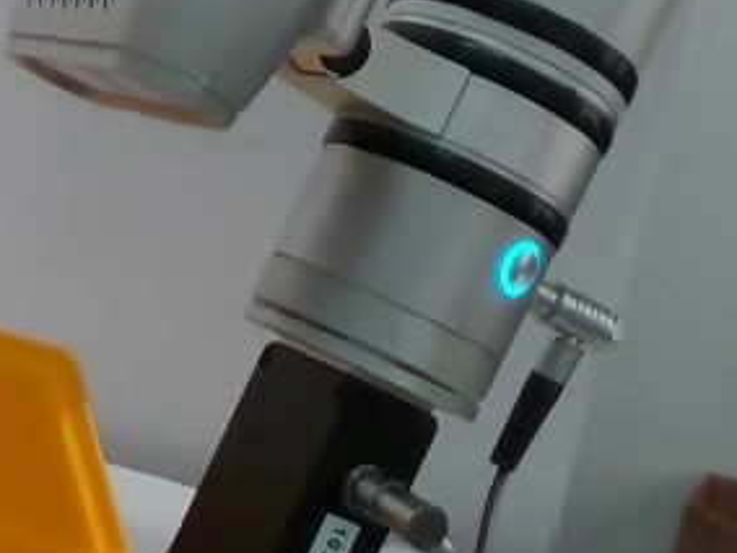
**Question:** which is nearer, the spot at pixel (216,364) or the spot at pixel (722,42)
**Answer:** the spot at pixel (216,364)

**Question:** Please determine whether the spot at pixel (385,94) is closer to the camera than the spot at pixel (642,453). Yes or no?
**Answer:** yes

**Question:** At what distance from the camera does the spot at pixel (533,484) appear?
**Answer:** 84.3 centimeters

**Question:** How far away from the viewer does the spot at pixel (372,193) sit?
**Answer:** 32.9 centimeters

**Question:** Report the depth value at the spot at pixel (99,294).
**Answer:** 83.5 centimeters

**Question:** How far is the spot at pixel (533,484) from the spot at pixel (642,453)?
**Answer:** 231.5 centimeters

